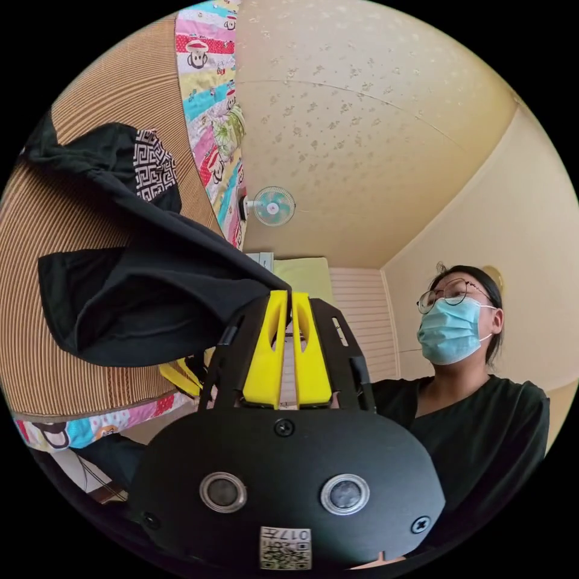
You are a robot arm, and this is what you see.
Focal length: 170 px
### Check whether the distance from the camera to point 378,205 is below 0.9 meters.
nope

### Does point 400,254 lie beyond 5 meters of the camera?
nope

### Estimate the camera's range to point 346,212.
Point 346,212 is at a depth of 1.76 meters.

### how far point 204,177 from point 324,146
Taking depth into account, point 204,177 and point 324,146 are 1.00 meters apart.

### Please identify which of point 289,265 and point 324,146 is nearest the camera.
Comparing point 289,265 with point 324,146, the nearer to the camera is point 324,146.

### how far away is point 346,212 from point 332,189
The actual distance between point 332,189 and point 346,212 is close to 0.39 meters.

### what is distance of point 204,177 to the camera
Along the camera's viewing axis, point 204,177 is 0.57 meters out.

